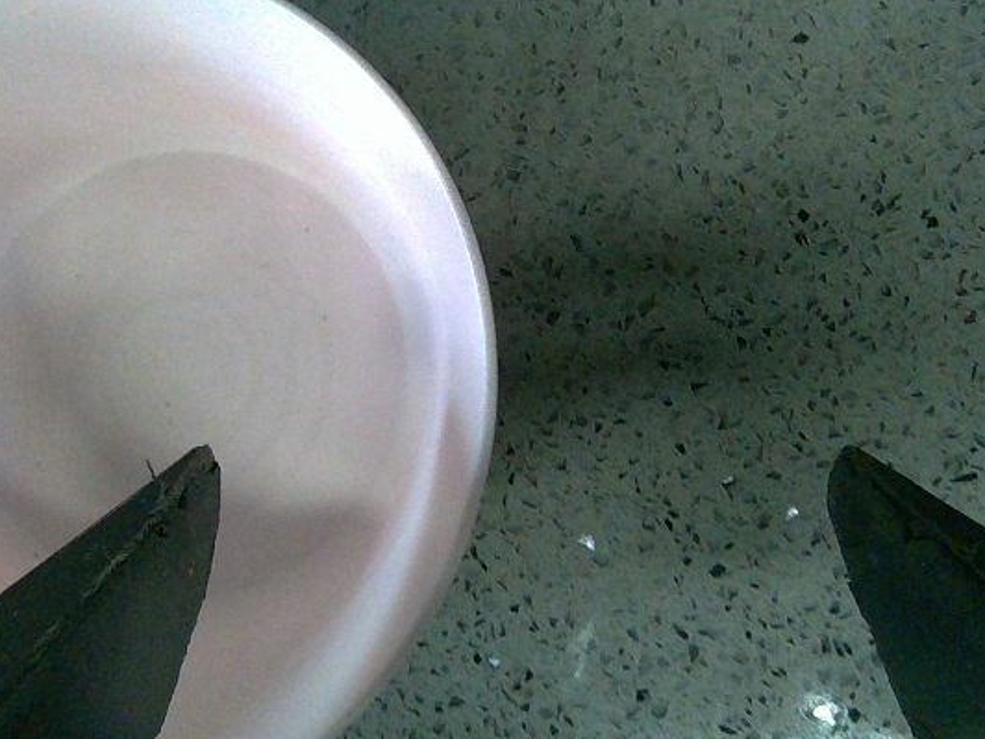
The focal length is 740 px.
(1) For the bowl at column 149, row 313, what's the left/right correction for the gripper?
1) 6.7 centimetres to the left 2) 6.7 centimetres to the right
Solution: 1
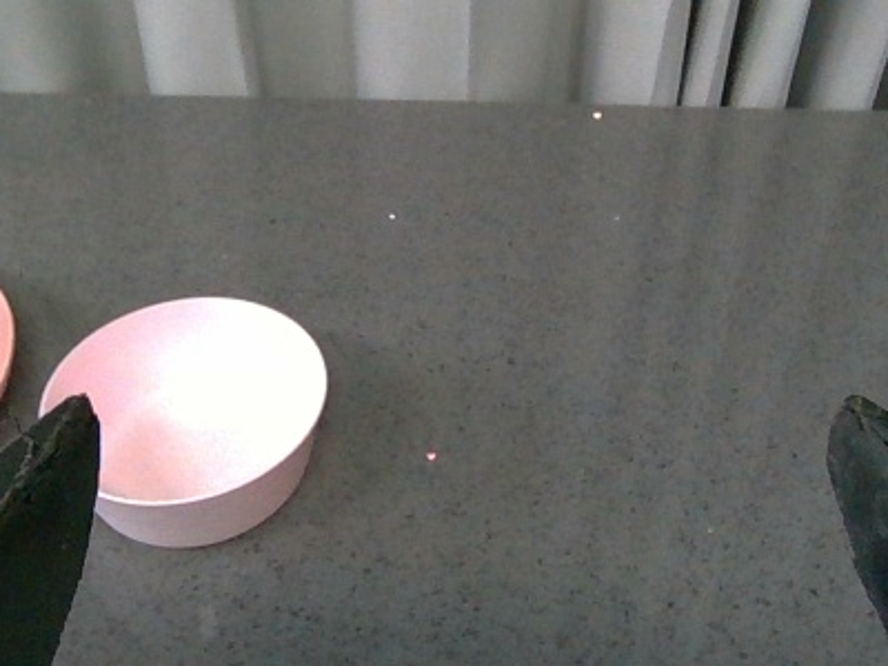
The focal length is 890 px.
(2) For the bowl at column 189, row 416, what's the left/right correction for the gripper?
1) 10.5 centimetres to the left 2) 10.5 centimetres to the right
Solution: 1
